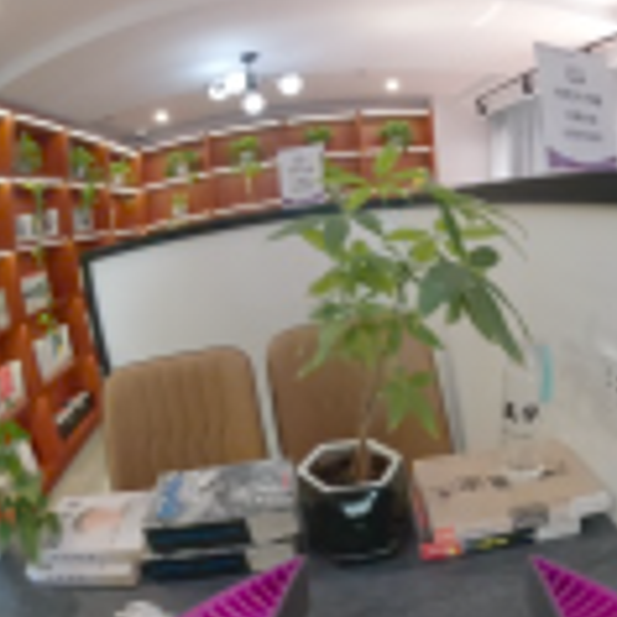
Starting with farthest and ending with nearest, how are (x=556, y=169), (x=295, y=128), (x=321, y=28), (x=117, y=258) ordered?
(x=295, y=128) > (x=321, y=28) > (x=117, y=258) > (x=556, y=169)

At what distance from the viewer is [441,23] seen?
2.333 m

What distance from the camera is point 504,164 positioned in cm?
398.8

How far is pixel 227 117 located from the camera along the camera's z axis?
4557 millimetres

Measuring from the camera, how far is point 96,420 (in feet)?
10.404

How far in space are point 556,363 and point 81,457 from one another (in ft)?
9.674

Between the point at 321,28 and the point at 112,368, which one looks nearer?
the point at 112,368

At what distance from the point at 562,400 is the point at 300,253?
1.083 meters

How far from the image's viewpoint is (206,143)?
4622 millimetres

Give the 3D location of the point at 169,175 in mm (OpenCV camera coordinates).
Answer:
(-1560, -1482, 4711)

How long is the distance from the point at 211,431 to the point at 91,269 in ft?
2.939

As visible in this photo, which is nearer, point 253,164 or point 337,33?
point 337,33

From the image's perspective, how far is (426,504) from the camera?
0.511m

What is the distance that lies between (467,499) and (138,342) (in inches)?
53.98

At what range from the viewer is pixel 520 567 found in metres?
0.424

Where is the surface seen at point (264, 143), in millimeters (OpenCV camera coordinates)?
(-534, -1754, 4648)

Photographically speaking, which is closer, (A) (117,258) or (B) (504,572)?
(B) (504,572)

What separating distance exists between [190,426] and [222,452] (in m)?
0.097

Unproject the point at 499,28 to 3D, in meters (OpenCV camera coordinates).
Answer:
(1.060, -1.860, 2.332)

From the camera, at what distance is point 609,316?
18.23 inches

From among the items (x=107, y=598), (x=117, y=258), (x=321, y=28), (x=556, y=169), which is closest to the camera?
(x=107, y=598)

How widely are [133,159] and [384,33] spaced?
3038mm

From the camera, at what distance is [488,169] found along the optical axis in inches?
174.74
